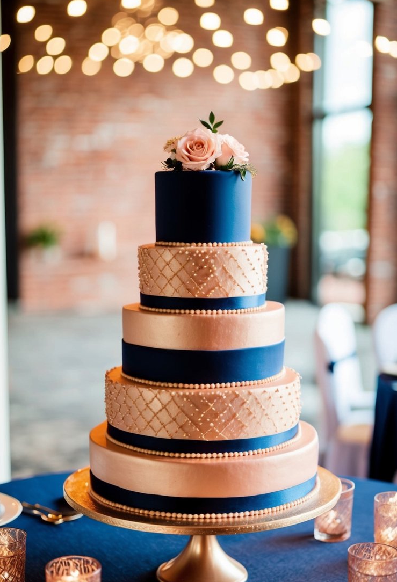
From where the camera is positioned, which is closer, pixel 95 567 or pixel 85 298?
pixel 95 567

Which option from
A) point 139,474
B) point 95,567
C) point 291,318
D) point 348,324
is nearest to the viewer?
point 95,567

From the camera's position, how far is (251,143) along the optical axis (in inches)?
489

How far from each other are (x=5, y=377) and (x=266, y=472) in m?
2.04

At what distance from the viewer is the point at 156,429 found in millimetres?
1530

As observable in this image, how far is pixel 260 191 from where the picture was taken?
1255 cm

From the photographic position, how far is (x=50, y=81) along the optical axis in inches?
435

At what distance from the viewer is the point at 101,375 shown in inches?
289

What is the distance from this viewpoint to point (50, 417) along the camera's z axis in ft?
19.5

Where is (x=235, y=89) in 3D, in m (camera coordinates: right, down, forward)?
(0.60, -3.32, 12.14)

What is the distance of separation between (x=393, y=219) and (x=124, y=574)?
908 cm

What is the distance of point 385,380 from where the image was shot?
11.4 ft

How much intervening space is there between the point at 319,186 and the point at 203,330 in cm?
1090

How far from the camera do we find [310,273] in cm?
1218

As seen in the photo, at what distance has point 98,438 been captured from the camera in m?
1.68

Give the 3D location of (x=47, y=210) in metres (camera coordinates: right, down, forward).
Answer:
(-2.33, -1.24, 11.29)

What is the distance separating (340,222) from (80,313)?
4.28 metres

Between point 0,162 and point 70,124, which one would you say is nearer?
point 0,162

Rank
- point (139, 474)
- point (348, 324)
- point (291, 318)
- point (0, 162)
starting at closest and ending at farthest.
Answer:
point (139, 474), point (0, 162), point (348, 324), point (291, 318)

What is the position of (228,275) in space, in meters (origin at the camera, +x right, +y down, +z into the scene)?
(0.06, -0.03, 1.59)

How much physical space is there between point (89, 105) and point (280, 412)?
10327mm

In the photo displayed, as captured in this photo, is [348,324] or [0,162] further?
[348,324]

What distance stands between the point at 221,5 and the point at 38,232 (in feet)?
14.5
